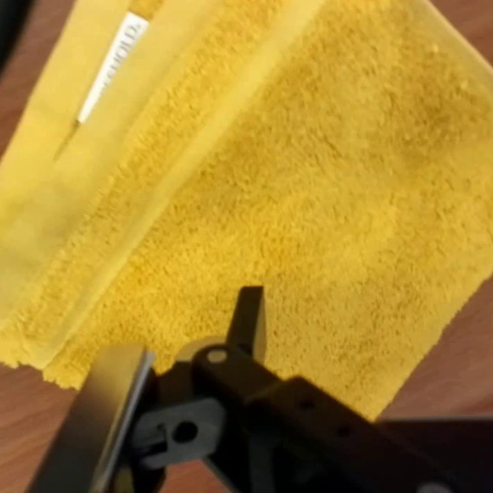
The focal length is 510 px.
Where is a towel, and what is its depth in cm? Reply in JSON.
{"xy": [330, 167], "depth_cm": 17.9}
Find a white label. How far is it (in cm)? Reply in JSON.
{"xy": [135, 24], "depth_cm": 16.4}
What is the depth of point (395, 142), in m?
0.177
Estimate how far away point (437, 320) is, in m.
0.209
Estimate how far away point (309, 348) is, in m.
0.205
